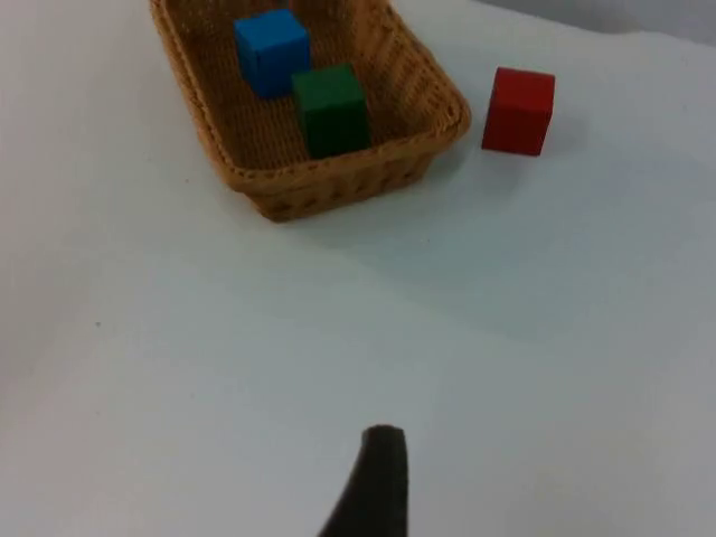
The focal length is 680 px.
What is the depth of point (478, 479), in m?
0.40
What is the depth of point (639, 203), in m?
0.54
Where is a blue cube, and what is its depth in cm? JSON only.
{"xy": [271, 50], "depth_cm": 56.2}
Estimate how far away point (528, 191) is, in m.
0.55
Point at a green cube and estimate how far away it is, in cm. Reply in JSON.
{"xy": [330, 106], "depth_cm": 51.4}
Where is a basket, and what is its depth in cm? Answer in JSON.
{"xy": [337, 185], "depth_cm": 49.8}
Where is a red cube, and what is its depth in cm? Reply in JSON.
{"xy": [517, 109], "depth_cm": 53.7}
